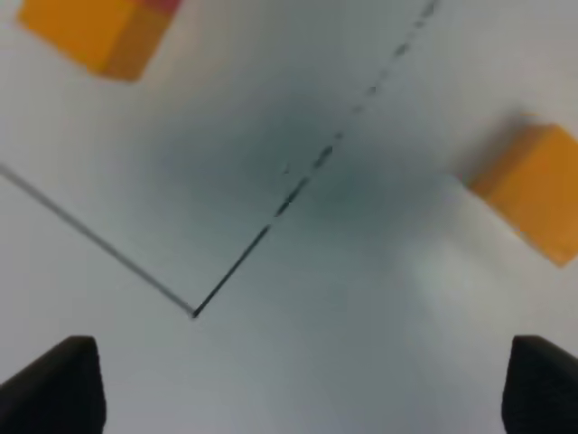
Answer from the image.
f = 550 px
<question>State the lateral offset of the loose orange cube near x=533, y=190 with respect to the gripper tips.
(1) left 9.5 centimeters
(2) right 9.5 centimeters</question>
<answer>(2) right 9.5 centimeters</answer>
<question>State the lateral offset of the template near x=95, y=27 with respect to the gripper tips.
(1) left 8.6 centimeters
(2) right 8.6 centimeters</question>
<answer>(1) left 8.6 centimeters</answer>
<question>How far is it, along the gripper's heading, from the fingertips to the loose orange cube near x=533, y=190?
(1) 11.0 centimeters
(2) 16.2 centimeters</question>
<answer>(1) 11.0 centimeters</answer>
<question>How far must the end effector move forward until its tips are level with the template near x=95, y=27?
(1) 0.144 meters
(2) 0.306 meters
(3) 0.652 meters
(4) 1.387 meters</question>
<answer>(1) 0.144 meters</answer>
